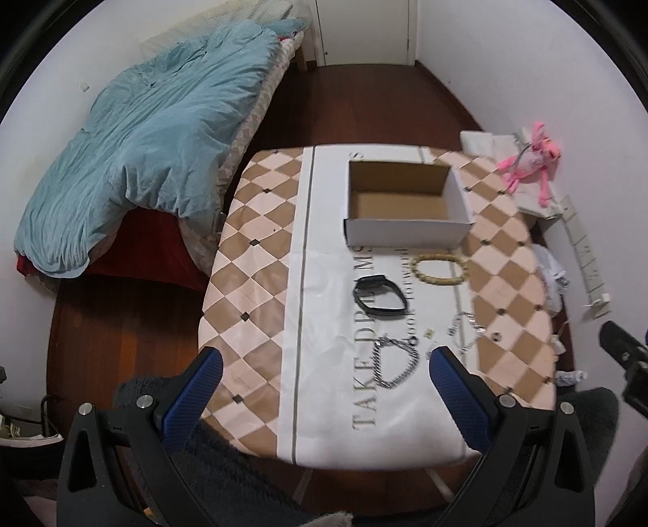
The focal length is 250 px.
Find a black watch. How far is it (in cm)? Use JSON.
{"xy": [372, 282], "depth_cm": 33.1}
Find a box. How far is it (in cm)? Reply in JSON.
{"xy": [399, 204], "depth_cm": 40.3}
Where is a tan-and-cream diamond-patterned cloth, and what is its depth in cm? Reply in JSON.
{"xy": [244, 306], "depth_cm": 35.7}
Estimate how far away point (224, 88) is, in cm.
49.5
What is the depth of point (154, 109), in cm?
59.4
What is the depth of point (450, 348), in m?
0.300
